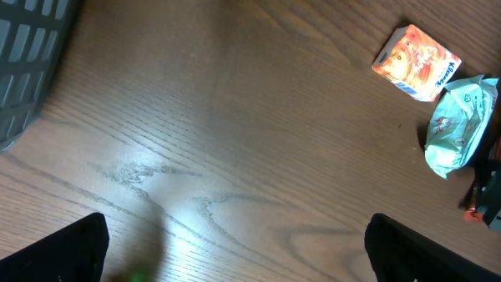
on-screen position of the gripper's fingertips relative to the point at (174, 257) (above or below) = above
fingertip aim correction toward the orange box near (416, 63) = right by 19 cm, then up by 1 cm
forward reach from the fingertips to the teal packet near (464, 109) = 21 cm
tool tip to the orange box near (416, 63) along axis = 21 cm
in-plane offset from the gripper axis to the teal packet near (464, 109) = right by 26 cm, then down by 4 cm
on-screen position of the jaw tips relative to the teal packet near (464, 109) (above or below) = below
